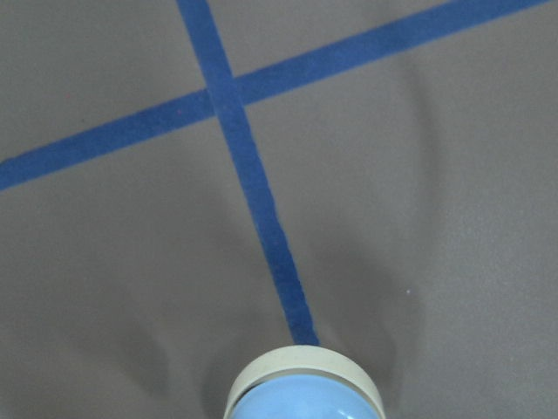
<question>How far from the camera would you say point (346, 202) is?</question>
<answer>Roughly 0.146 m from the viewpoint.</answer>
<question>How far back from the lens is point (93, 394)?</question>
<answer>It's roughly 0.174 m from the lens.</answer>
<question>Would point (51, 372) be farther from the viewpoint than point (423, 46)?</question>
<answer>Yes</answer>
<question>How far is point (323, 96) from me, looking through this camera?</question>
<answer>I'd estimate 0.143 m.</answer>
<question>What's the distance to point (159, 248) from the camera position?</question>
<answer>Looks like 0.157 m.</answer>
